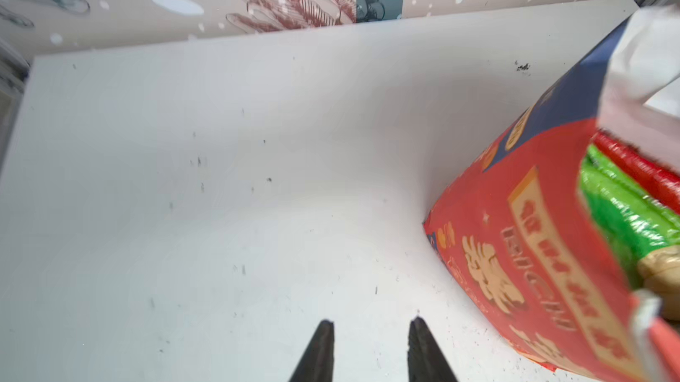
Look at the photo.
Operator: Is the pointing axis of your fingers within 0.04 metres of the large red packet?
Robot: no
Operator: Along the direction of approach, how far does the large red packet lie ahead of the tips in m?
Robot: Roughly 0.075 metres.
